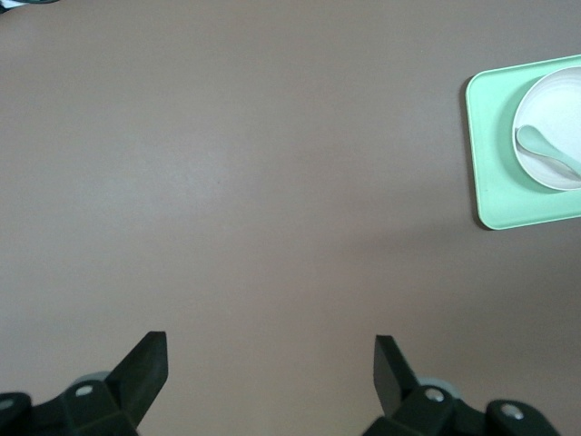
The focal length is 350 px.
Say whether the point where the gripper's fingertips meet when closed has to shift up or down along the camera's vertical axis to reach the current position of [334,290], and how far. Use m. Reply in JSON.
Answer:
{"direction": "down", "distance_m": 0.058}

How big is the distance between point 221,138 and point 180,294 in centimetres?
28.4

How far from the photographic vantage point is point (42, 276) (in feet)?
2.055

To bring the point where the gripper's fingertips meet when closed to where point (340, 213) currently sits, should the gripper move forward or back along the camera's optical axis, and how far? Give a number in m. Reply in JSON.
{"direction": "forward", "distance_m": 0.442}

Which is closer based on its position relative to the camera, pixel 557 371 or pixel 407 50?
pixel 407 50

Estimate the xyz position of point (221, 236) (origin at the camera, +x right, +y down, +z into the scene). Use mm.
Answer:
(-124, 26, 614)

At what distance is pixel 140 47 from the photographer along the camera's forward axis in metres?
0.582

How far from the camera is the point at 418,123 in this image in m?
0.589

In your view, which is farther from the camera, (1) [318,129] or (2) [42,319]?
(2) [42,319]

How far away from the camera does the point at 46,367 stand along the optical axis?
25.38 inches

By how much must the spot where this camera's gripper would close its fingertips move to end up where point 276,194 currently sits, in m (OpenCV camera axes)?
(-0.019, -0.109, 0.440)

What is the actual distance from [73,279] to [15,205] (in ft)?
0.532

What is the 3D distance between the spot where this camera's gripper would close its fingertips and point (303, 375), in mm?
522

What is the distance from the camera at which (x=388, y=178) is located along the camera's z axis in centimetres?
59.9

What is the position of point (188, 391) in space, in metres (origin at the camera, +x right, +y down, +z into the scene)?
(-0.194, 0.312, 0.645)

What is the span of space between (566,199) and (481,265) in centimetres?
17.8

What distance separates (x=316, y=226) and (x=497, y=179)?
31.8 centimetres

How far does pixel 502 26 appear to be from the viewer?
0.570 metres

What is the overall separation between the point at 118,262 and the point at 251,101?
365 mm

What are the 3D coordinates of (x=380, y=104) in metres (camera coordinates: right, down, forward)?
(0.146, -0.195, 0.586)

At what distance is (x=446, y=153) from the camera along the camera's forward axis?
59.3cm

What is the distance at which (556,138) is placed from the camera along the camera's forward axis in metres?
0.576

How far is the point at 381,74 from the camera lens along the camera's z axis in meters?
0.581

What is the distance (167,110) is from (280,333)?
17.11 inches
